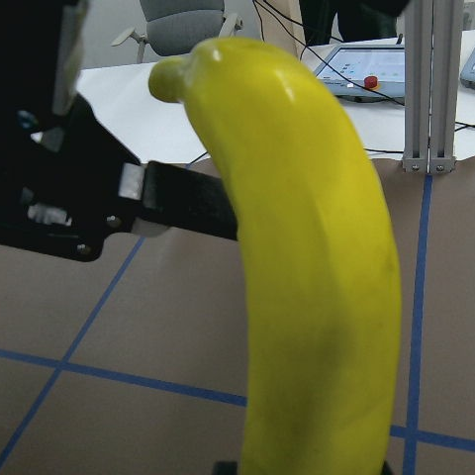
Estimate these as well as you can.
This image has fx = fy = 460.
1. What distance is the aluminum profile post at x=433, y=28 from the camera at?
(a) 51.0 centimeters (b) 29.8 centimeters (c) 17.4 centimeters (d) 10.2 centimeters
a
